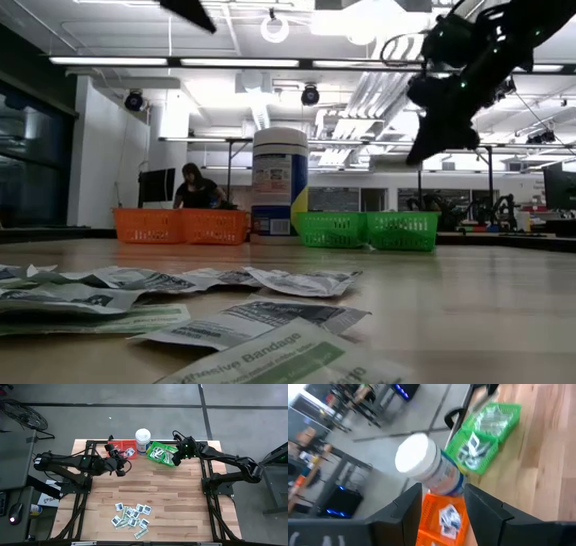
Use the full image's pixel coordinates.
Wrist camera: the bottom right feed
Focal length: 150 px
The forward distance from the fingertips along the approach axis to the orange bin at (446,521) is 24.6 cm.
